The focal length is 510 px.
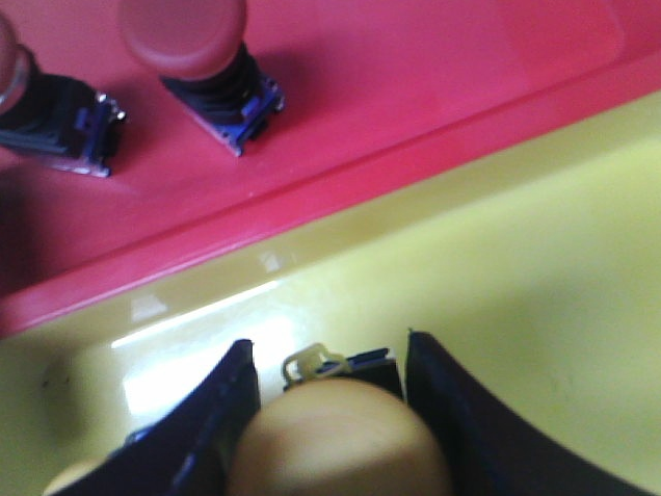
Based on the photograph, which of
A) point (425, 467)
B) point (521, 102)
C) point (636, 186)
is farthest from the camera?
point (636, 186)

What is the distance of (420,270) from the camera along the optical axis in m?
0.212

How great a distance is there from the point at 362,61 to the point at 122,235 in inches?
5.10

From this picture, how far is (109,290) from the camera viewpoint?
186mm

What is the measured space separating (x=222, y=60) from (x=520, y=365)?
0.157 metres

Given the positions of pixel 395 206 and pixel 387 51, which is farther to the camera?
pixel 387 51

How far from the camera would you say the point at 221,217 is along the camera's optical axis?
0.615 feet

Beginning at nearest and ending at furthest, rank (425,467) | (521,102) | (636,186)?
1. (425,467)
2. (521,102)
3. (636,186)

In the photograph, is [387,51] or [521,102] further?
[387,51]

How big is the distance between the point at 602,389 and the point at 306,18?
199 millimetres

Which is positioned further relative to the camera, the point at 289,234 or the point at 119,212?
the point at 119,212

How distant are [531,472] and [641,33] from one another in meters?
0.221

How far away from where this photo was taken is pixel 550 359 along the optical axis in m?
0.205

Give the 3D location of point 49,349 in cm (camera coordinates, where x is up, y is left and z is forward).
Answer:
(-4.1, 11.3, 20.8)

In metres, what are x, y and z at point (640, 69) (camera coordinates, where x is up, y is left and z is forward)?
(0.065, -0.112, 0.185)

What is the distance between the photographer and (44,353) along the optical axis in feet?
0.683

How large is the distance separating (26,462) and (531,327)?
0.204 m

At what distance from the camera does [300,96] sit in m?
0.225

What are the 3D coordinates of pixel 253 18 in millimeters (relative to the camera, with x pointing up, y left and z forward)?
(105, 35, 233)

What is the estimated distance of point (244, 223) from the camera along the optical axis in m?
0.186

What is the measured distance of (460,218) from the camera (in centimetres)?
21.4

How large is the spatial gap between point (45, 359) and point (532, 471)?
0.670 feet

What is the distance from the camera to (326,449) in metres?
0.086
